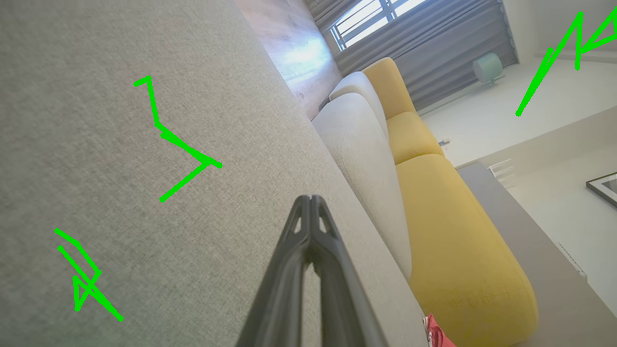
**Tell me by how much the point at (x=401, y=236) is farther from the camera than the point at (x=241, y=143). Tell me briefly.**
23.3 in.

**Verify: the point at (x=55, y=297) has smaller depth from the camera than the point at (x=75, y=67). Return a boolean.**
true

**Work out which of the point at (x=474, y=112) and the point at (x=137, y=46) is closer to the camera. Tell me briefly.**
The point at (x=137, y=46) is closer to the camera.

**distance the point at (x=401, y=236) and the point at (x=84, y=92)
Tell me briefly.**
Roughly 33.3 in in a straight line.

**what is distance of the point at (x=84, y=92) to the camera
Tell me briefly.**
Depth: 4.9 in.

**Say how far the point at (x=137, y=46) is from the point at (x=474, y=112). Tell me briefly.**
Roughly 118.2 in.

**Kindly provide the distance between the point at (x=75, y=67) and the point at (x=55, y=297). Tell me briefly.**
Around 4.7 in, point to point.

